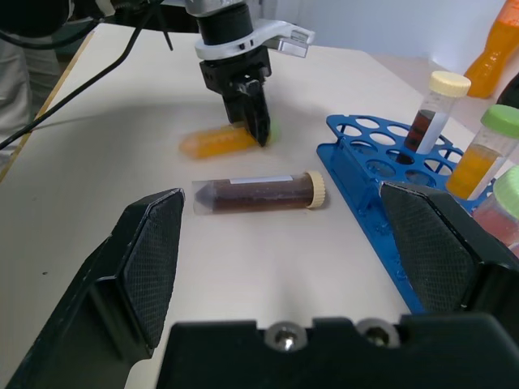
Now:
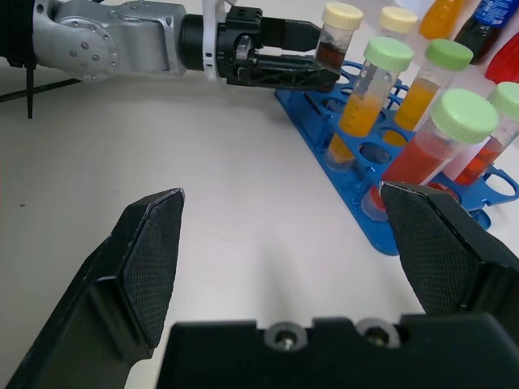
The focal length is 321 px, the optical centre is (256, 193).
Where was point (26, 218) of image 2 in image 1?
[61, 276]
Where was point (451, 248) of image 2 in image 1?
on the gripper
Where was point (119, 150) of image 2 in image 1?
hidden
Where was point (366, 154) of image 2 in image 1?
hidden
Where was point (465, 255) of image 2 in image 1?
on the gripper
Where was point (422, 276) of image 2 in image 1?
on the gripper
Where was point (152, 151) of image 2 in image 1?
[190, 208]
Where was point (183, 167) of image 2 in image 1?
[221, 227]
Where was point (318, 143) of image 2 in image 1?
[360, 205]
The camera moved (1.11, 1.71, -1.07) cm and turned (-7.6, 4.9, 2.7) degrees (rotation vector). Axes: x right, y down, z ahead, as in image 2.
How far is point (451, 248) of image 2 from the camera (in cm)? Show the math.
Same point in image 1: it moves with the camera, so can't triangulate
Depth ≈ 6.9 cm
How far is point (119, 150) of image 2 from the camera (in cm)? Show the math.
Same point in image 1: hidden, so can't triangulate
Depth ≈ 26.6 cm
